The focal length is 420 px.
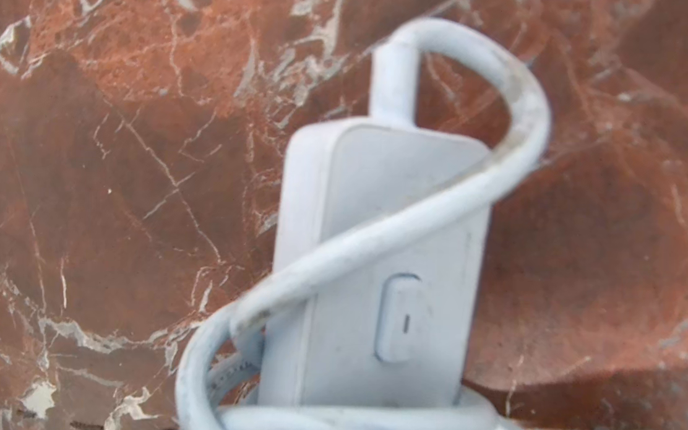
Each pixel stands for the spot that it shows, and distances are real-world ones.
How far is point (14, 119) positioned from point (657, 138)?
0.237 m

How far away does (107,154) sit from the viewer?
6.37 inches

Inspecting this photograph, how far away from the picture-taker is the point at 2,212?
0.576 ft

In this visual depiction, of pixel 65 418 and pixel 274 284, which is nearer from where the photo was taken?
pixel 274 284

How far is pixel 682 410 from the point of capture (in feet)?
0.430

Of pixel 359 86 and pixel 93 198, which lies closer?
pixel 359 86

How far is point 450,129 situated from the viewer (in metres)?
0.136

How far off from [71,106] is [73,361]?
10.3cm

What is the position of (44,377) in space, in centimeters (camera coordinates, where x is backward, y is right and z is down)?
(-17.9, -13.7, 6.9)

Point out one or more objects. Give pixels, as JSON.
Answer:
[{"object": "strip", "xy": [378, 245]}]

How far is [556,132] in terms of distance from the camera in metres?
0.130

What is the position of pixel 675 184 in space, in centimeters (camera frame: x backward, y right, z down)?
(-12.6, 9.3, -0.8)

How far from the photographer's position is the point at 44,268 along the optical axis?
17.4 centimetres

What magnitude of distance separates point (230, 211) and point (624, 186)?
0.415ft

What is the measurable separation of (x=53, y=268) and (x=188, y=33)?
0.112 m

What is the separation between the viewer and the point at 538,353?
13.7 cm

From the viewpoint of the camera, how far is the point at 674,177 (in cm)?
12.5

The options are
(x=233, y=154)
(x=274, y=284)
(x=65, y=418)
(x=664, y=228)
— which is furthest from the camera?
(x=65, y=418)
